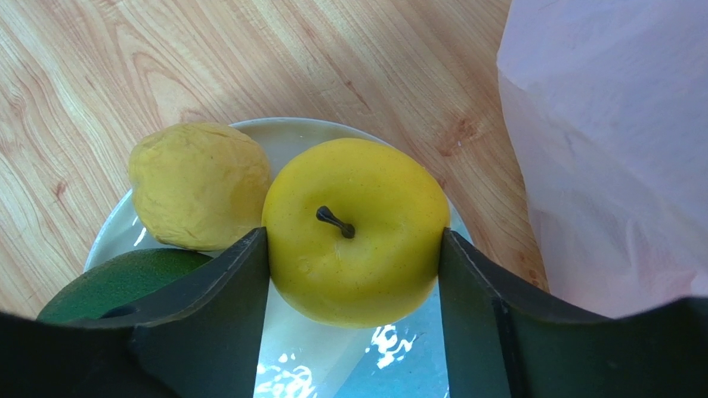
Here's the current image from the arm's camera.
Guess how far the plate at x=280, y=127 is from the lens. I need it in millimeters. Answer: Roughly 201 millimeters.
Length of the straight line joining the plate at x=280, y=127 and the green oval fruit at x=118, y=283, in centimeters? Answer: Roughly 10.3 centimeters.
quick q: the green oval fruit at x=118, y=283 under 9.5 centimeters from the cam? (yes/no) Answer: No.
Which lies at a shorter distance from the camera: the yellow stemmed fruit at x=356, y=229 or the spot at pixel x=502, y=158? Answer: The yellow stemmed fruit at x=356, y=229.
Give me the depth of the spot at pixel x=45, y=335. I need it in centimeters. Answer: Roughly 4.3 centimeters.
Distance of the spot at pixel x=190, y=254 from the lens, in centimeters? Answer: Roughly 16.1 centimeters.
